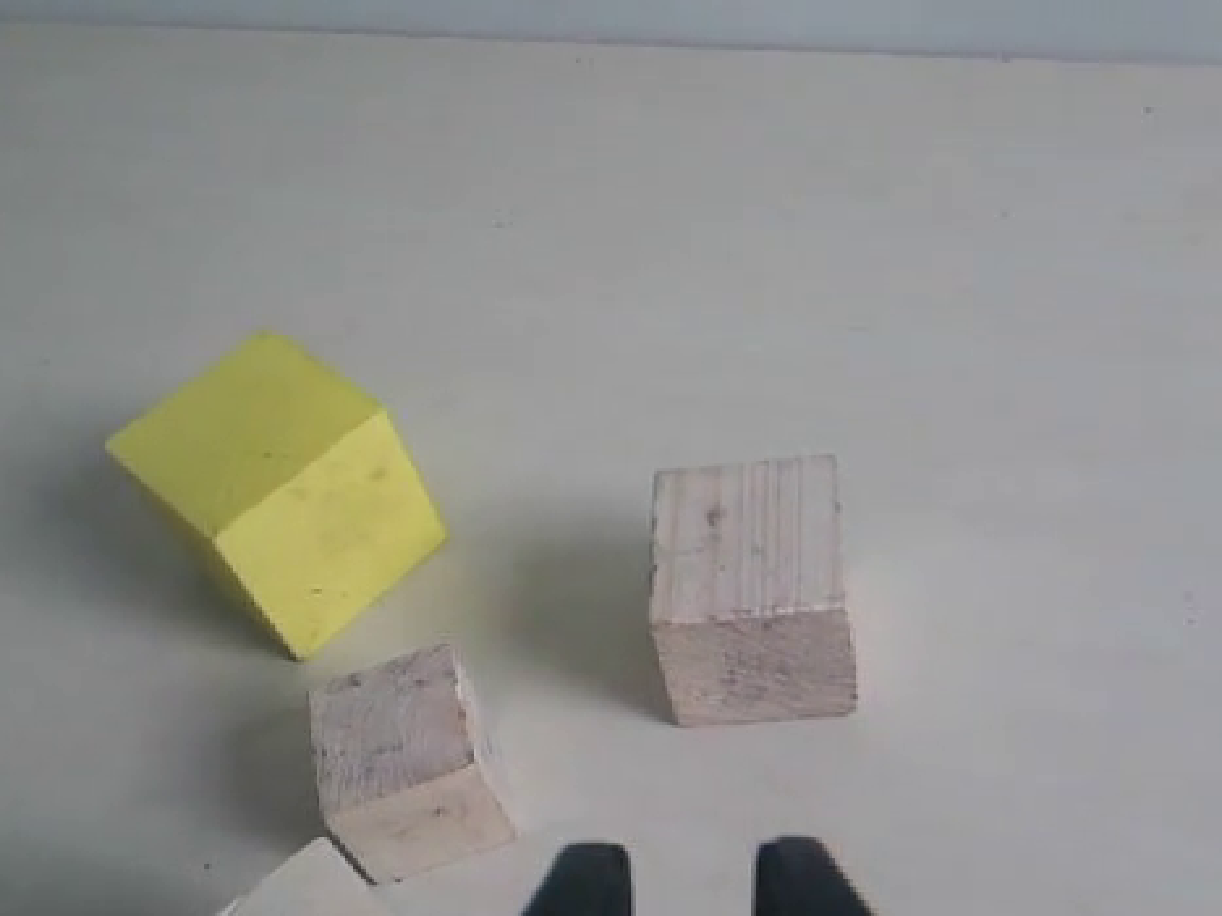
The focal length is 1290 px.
Would pulling the yellow cube at (276, 464) toward the large pale wooden cube at (752, 634) mean dragging it to the right in the image?

yes

If you traced a finger across the picture starting from its left side, would it hit the large pale wooden cube at (752, 634) after the yellow cube at (276, 464)?

yes

